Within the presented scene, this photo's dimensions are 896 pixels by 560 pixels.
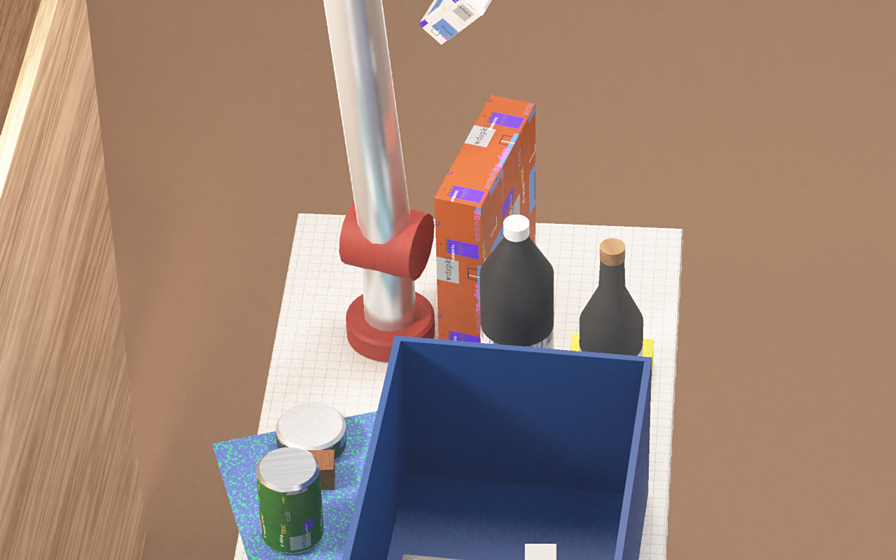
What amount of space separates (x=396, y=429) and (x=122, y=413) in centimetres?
79.9

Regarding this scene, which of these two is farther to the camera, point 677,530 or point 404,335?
point 677,530

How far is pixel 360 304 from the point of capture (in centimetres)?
423.9

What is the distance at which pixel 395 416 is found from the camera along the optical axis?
3922mm

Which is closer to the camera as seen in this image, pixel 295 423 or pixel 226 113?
pixel 295 423

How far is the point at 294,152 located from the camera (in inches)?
217.71

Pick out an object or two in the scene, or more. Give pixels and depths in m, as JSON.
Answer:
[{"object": "box", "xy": [481, 208], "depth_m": 4.000}]

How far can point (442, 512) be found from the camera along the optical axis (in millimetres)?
4003

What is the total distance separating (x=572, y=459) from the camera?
3.995m

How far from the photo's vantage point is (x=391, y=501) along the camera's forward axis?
3.946m

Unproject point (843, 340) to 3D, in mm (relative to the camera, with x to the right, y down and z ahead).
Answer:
(606, 93, 5159)

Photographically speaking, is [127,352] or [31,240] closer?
[31,240]

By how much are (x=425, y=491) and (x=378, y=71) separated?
51.8 centimetres

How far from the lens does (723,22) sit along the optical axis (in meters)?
5.775

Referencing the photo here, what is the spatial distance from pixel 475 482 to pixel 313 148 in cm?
158.7

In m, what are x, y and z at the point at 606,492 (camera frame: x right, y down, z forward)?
(0.189, 0.254, 4.022)

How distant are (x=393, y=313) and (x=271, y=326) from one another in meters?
1.050

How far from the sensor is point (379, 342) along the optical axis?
418.6 centimetres
